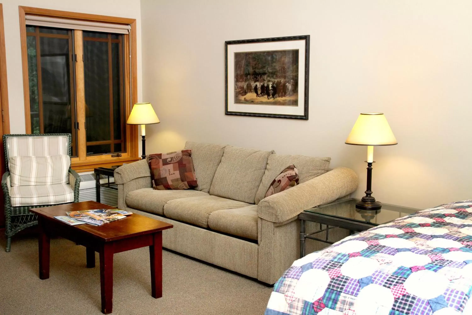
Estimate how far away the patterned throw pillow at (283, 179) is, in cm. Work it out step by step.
Opposite edges: (264, 195), (299, 181)
True span: about 28.2 cm
Apparent span = sqrt((299 - 264)^2 + (195 - 181)^2) = 38 px
Focal length: about 480 px
Distance = focal length * true span / apparent span = 480 * 28.2 / 38 = 356.2 cm
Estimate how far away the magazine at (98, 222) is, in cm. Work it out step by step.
Opposite edges: (76, 219), (126, 217)
True span: about 32.8 cm
Apparent span = sqrt((126 - 76)^2 + (219 - 217)^2) = 50 px
Distance = focal length * true span / apparent span = 480 * 32.8 / 50 = 314.9 cm
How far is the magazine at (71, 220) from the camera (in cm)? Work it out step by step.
Opposite edges: (53, 217), (85, 223)
True span: about 21.1 cm
Apparent span = sqrt((85 - 53)^2 + (223 - 217)^2) = 33 px
Distance = focal length * true span / apparent span = 480 * 21.1 / 33 = 306.9 cm
